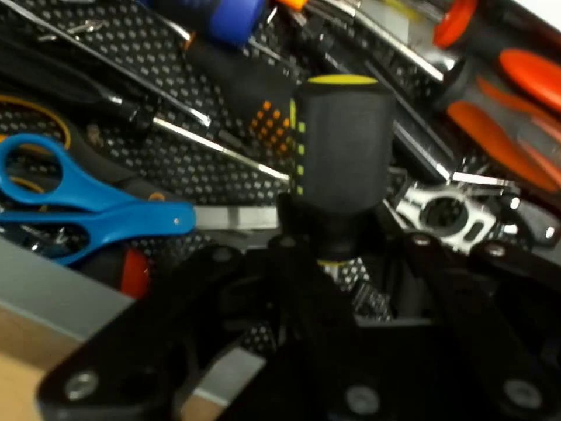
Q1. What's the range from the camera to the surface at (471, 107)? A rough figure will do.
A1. I'd estimate 11 inches.

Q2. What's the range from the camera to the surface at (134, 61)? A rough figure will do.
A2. I'd estimate 10 inches.

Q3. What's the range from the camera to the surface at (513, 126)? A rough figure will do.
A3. I'd estimate 11 inches.

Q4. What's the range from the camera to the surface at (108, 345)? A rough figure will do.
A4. I'd estimate 3 inches.

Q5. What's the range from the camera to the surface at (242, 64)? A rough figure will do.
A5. I'd estimate 9 inches.

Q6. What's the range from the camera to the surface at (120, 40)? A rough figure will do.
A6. I'd estimate 10 inches.

